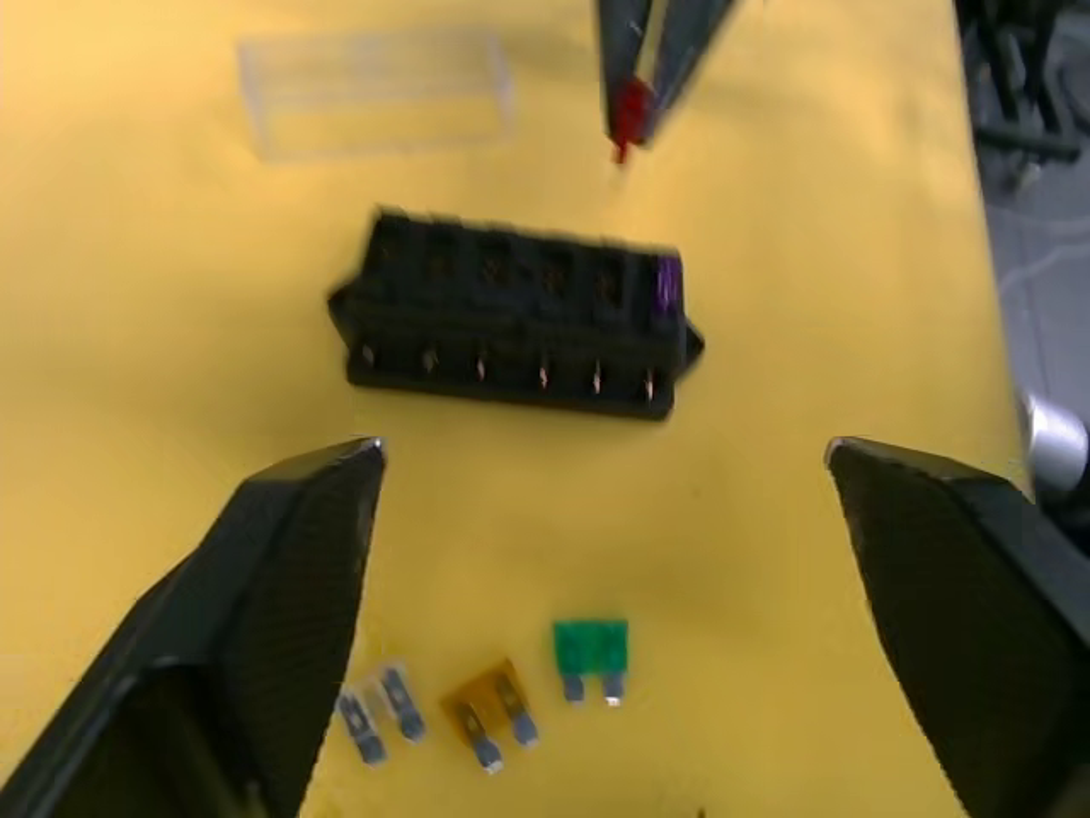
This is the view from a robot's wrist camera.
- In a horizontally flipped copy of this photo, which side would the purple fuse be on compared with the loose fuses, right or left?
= left
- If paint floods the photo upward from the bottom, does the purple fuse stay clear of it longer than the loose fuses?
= yes
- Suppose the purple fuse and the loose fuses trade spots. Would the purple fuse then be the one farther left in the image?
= yes
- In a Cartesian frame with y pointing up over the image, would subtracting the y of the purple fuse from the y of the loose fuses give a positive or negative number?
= negative
